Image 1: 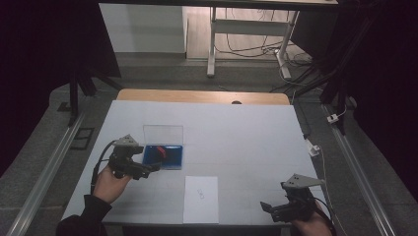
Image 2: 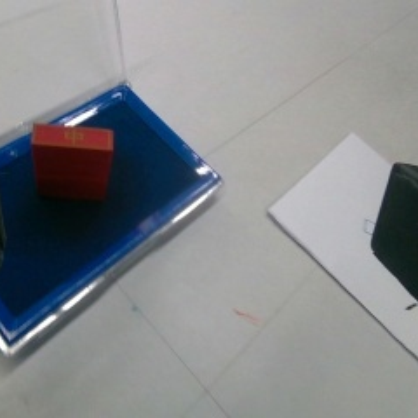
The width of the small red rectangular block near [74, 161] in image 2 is 33 mm.
